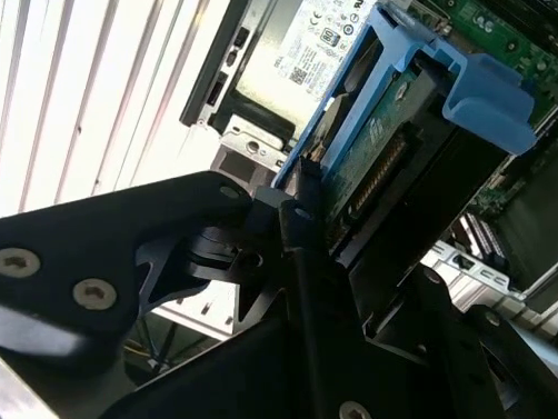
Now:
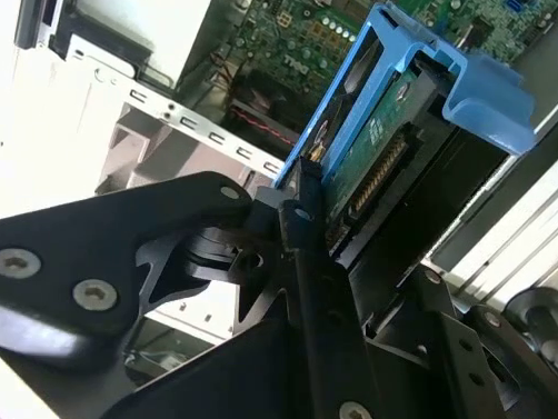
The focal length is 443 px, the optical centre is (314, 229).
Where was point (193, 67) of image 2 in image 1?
hidden
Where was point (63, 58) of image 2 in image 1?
[221, 133]
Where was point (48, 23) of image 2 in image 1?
[211, 104]
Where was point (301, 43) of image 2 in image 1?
hidden
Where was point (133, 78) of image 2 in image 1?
[280, 150]
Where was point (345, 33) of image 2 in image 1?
hidden
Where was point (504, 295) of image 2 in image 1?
out of view
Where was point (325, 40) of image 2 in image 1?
hidden
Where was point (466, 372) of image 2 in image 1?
on the gripper
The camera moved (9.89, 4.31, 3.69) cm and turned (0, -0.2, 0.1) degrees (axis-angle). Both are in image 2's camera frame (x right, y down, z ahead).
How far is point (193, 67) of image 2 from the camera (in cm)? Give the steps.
Same point in image 1: hidden, so can't triangulate
Depth: about 34.1 cm
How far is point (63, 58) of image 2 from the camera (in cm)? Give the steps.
Same point in image 1: (221, 133)
Lens distortion: small
With the camera's turn undone = (221, 133) rotated by (0, 0.2, -0.1) degrees = (222, 133)
Shift in x = 222 - 63 = 159 px
Pixels from centre = 222 - 314 = -92 px
Depth = (focal length * move right - pixels from centre * move ahead) / shift = (443 * 9.89 - (-92) * 3.69) / 159 = (4381.27 - (-339.48)) / 159 = 4720.75 / 159 = 29.7 cm
